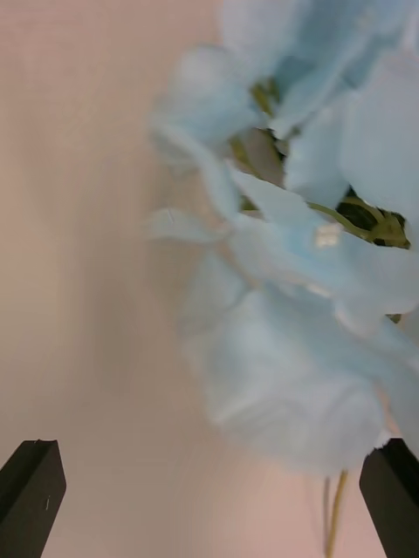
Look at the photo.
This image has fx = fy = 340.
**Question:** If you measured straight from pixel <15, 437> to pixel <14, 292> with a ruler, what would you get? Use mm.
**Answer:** 100mm.

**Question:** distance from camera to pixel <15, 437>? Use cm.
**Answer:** 21.5cm.

